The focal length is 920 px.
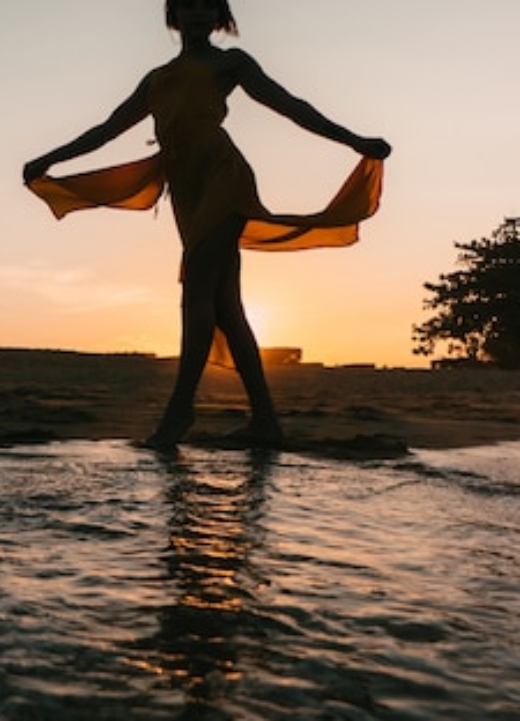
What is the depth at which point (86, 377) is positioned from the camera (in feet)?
36.4

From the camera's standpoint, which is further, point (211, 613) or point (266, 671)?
point (211, 613)

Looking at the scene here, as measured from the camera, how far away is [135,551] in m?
2.10

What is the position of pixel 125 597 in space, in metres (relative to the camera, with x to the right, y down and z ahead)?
(-0.25, 0.43, 1.71)

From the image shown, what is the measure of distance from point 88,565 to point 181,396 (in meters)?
2.65

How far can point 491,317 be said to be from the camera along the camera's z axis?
30.1m

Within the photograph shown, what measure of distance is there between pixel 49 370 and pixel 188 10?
321 inches

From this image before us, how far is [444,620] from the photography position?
168 centimetres

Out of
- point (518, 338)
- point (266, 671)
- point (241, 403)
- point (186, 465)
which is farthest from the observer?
point (518, 338)

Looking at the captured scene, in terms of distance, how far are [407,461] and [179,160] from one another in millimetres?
1985

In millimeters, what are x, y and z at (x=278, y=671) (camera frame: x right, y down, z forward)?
(24, 446, 1373)

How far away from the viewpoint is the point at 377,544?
232 cm

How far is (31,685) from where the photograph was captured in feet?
4.06

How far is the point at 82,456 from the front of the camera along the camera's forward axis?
388cm

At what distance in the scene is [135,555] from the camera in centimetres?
205

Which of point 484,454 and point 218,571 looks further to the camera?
point 484,454

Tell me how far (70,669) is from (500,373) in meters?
14.6

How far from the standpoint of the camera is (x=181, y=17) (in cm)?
487

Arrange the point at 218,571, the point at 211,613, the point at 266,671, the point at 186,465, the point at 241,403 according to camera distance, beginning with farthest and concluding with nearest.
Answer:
the point at 241,403 → the point at 186,465 → the point at 218,571 → the point at 211,613 → the point at 266,671

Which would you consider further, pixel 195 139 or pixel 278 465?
pixel 195 139

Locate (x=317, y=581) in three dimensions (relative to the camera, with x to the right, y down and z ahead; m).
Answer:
(0.11, 0.44, 1.91)

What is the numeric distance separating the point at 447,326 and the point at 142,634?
29777 millimetres

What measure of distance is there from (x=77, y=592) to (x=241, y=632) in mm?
352
